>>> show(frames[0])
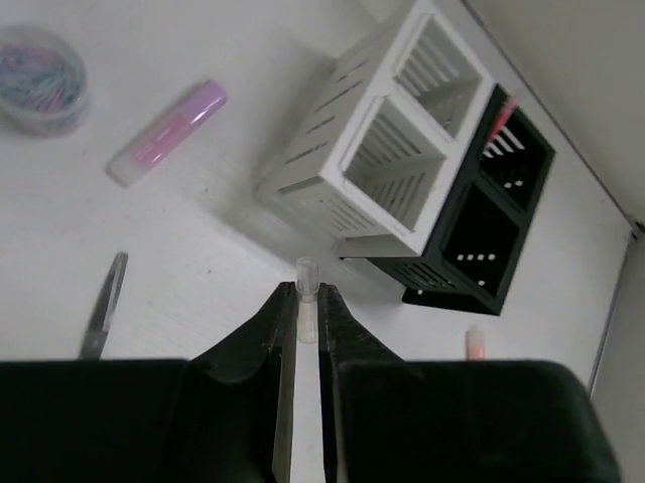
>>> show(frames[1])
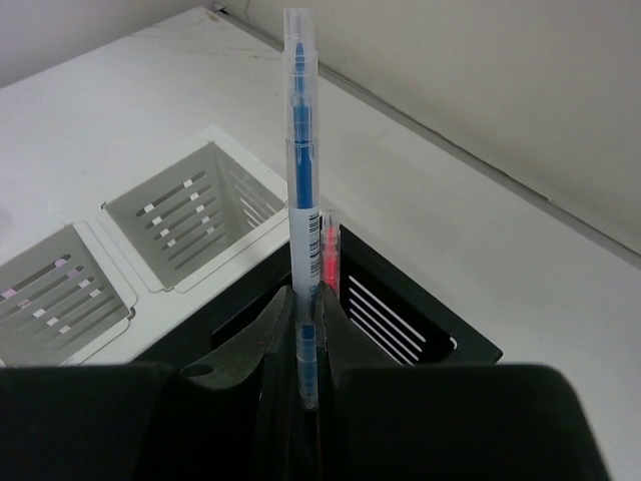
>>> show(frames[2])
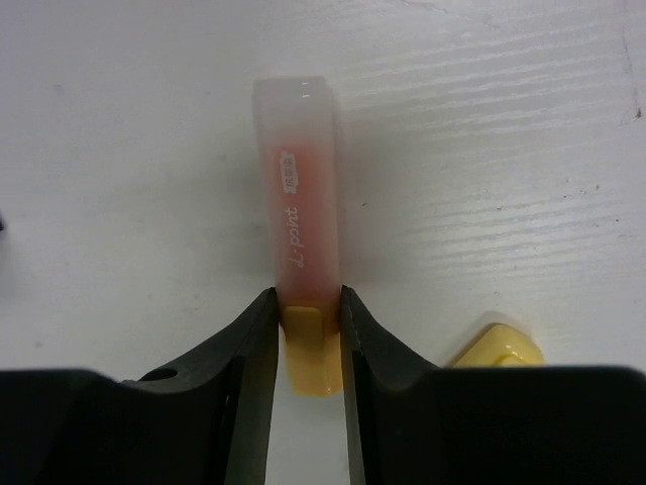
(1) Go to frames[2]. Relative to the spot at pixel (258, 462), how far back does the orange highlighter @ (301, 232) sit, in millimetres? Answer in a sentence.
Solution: The orange highlighter @ (301, 232) is more remote from the camera than the spot at pixel (258, 462) by 33mm.
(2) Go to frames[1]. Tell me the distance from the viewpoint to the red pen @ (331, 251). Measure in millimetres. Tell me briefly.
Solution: The red pen @ (331, 251) lies at roughly 186mm from the camera.
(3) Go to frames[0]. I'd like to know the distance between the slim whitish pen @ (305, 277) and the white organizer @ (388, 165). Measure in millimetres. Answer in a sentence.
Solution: The distance from the slim whitish pen @ (305, 277) to the white organizer @ (388, 165) is 258mm.
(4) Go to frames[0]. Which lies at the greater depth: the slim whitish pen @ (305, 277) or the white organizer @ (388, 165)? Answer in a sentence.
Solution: Depth comparison of the slim whitish pen @ (305, 277) and the white organizer @ (388, 165): the farther is the white organizer.
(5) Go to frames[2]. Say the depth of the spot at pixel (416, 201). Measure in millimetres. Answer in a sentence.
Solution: In camera coordinates, the spot at pixel (416, 201) has a depth of 145mm.
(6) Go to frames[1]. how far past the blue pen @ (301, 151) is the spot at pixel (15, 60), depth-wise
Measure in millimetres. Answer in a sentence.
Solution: The depth of the spot at pixel (15, 60) exceeds that of the blue pen @ (301, 151) by 440mm.
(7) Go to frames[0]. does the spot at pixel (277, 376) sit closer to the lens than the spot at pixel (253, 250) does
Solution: yep
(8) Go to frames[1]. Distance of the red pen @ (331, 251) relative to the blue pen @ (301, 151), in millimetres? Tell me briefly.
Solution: The blue pen @ (301, 151) and the red pen @ (331, 251) are 77mm apart.
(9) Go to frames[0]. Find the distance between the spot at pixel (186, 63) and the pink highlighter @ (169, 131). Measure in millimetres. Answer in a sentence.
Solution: The distance of the spot at pixel (186, 63) from the pink highlighter @ (169, 131) is about 70mm.
